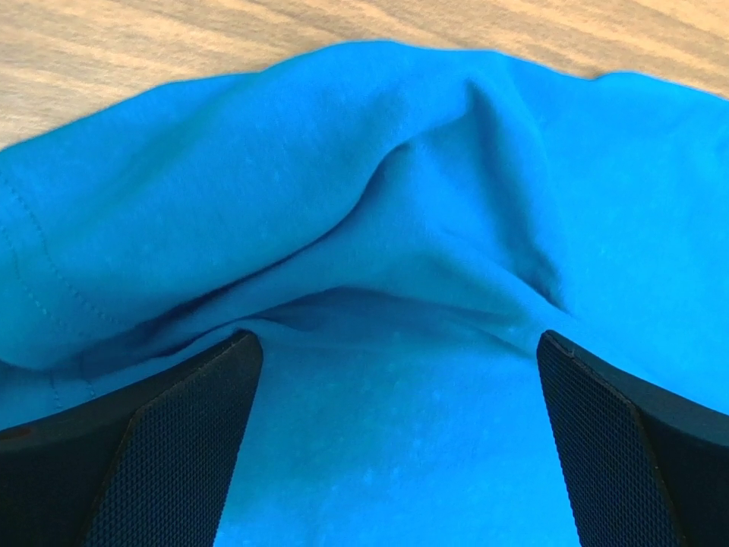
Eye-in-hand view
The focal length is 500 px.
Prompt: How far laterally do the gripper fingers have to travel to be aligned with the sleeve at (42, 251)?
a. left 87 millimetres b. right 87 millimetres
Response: a

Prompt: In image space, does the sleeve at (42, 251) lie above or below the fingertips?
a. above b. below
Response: a

